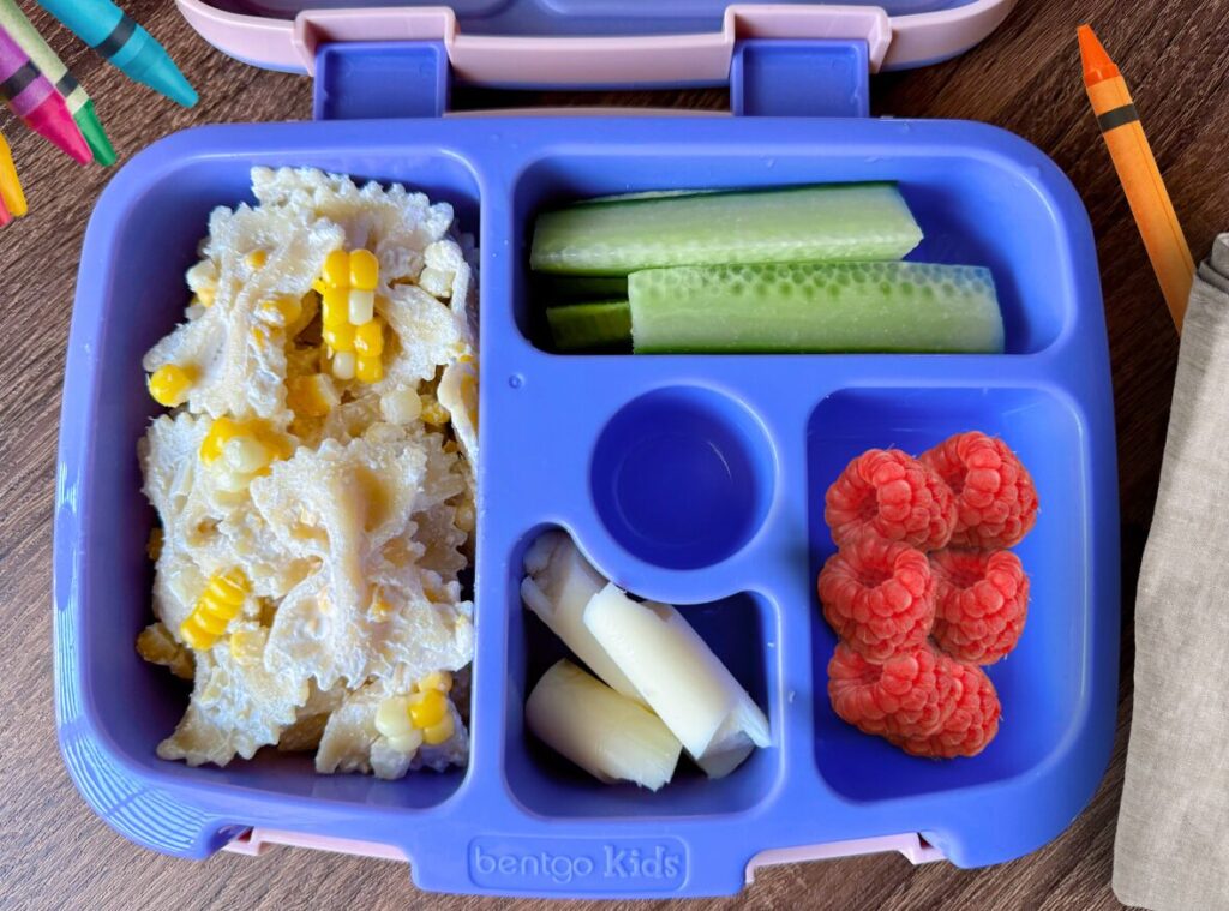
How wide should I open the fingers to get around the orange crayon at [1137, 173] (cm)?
~0.7 cm.
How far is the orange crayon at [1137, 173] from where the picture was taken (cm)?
~29.4 cm.
